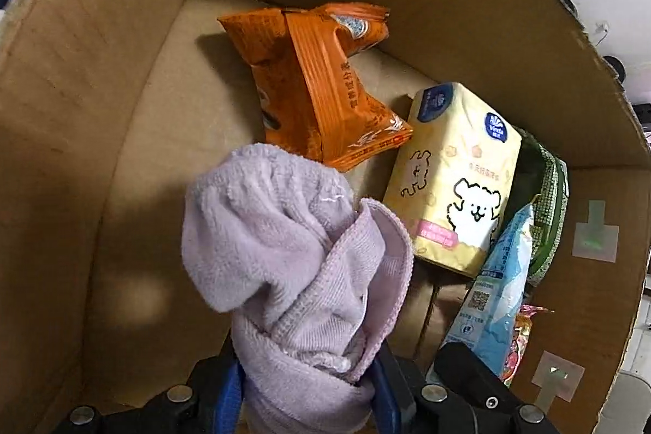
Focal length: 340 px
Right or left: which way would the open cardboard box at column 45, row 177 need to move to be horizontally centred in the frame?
Right.

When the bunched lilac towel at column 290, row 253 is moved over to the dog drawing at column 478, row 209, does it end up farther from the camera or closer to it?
Farther.

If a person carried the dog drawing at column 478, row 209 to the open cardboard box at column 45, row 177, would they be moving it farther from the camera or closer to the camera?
Closer.

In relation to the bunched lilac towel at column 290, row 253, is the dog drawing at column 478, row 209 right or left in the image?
Right.

